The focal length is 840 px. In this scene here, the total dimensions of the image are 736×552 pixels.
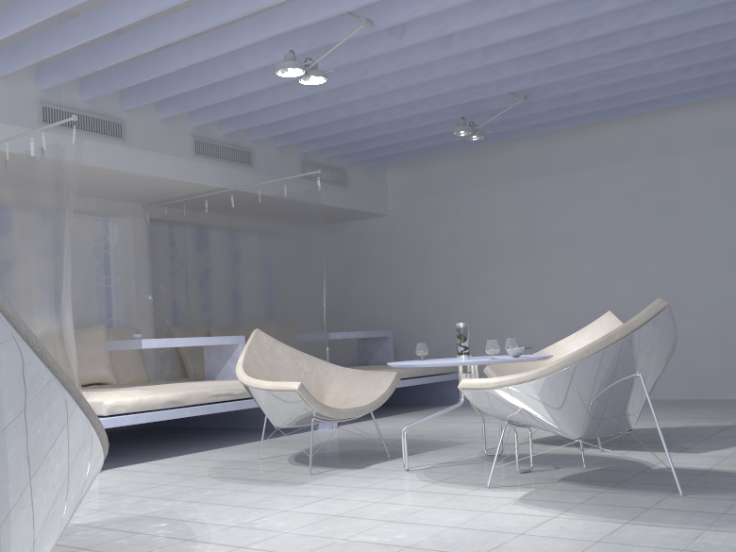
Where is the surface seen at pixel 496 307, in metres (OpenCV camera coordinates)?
(1.28, 0.31, 8.37)

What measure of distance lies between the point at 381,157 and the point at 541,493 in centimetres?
573

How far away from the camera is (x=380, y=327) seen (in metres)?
9.14

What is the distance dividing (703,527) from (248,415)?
451 cm

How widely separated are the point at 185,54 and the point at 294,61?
2.92 feet

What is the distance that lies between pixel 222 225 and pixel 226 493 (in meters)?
3.61

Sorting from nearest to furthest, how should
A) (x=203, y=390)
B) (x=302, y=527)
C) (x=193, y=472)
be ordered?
(x=302, y=527) < (x=193, y=472) < (x=203, y=390)

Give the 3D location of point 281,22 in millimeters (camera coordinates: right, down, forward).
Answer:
(-499, -1460, 4866)

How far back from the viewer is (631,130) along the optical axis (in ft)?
25.2

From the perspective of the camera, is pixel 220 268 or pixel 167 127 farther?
pixel 220 268

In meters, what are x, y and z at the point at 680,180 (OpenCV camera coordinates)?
(2.72, -0.83, 7.43)

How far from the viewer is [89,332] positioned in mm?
6833

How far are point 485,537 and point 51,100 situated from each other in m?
4.44

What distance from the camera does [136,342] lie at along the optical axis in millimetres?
5903

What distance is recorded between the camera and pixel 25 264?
4.85 metres

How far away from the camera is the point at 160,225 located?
7420 mm

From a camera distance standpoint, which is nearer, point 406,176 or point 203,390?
point 203,390

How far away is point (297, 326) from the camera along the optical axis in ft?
21.4

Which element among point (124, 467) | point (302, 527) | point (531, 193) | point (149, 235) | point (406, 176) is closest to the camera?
point (302, 527)

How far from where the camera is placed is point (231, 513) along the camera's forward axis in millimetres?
3251

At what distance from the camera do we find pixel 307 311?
6446 millimetres

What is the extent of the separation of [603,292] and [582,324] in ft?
1.17

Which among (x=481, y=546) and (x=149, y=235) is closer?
(x=481, y=546)
